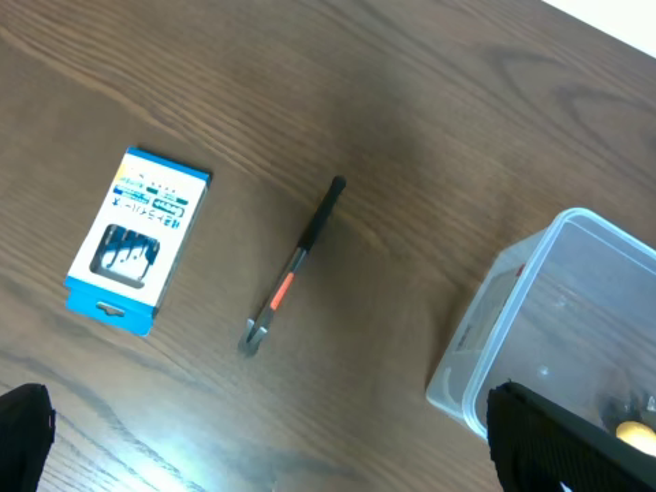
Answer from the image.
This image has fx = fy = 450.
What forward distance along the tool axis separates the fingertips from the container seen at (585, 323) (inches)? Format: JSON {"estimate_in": 10.5}
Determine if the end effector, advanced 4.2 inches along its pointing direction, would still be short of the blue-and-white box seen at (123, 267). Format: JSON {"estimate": true}
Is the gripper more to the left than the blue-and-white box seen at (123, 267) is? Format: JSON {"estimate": false}
